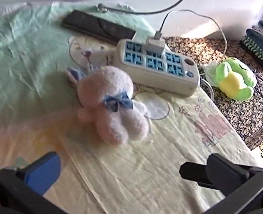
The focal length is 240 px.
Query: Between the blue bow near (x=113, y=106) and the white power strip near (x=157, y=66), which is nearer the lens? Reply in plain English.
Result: That would be the blue bow.
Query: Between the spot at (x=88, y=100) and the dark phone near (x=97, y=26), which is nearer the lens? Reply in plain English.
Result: That would be the spot at (x=88, y=100).
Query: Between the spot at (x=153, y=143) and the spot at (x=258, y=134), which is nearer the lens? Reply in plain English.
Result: That would be the spot at (x=153, y=143).
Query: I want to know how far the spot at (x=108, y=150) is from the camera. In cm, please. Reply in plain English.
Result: The camera is 31.5 cm from the spot at (x=108, y=150).
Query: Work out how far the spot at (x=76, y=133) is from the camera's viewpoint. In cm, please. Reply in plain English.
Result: Approximately 31.8 cm.
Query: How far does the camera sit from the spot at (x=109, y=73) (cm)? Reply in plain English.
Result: Estimated at 31.5 cm.
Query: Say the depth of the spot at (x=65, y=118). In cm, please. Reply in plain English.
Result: Looks like 32.8 cm.
